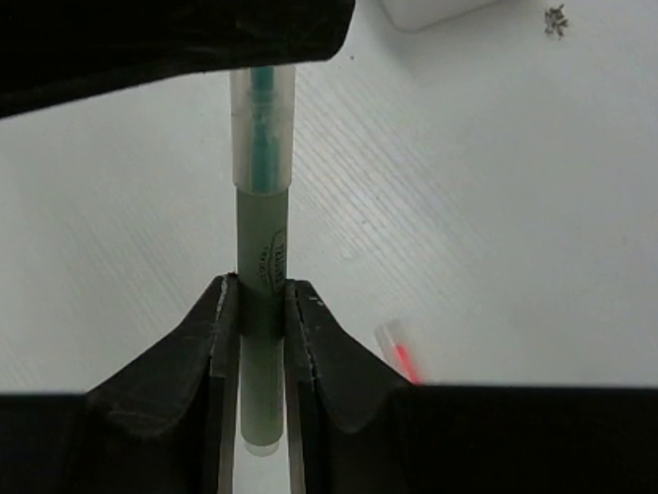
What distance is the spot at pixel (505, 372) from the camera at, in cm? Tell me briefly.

Approximately 32.5 centimeters.

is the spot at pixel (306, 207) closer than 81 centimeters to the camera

Yep.

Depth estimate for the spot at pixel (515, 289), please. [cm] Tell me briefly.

Close to 33.5 centimeters.

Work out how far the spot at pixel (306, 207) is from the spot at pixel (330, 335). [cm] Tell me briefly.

About 24.0 centimeters.

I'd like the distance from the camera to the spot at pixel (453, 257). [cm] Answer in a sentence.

It's roughly 33.8 centimeters from the lens.

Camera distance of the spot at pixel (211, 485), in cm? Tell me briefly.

About 7.9 centimeters from the camera.

